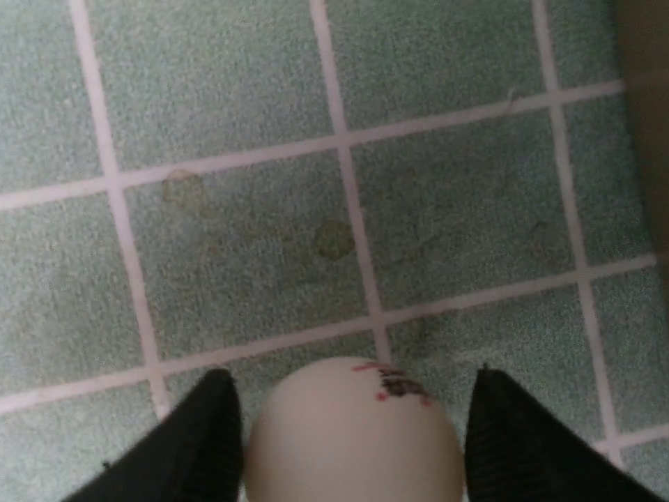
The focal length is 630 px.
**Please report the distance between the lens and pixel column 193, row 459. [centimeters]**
8.5cm.

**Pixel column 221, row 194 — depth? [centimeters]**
13.2cm.

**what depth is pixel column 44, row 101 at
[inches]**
5.0in.

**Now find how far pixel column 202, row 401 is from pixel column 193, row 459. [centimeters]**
1.6cm.

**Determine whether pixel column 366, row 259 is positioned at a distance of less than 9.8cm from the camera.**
No.

